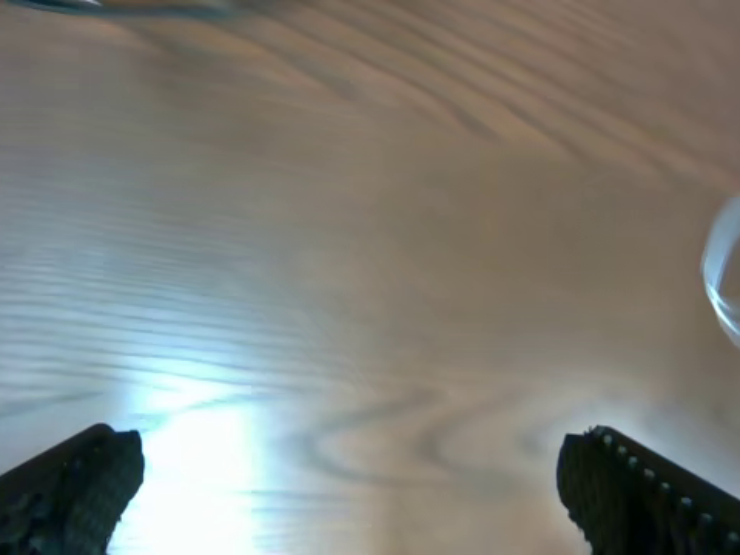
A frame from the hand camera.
Operator: Is the point at [702, 441] more in the foreground than the point at [631, 73]? Return a boolean.
Robot: false
Operator: How far does the camera sit from the point at [375, 376]? No need to be exact. Spell it out.
Robot: thirty-four centimetres
Operator: Camera-to-point at [378, 440] range? No need to be exact. Spell it out.
Robot: thirty-five centimetres
Operator: how far is the point at [227, 483] from the point at [557, 107] in real life
No need to be exact. Spell it out.
Robot: thirty-three centimetres
Operator: How far is the point at [629, 178] from me, looking through this camera? No need to be exact. Spell it out.
Robot: thirty-eight centimetres
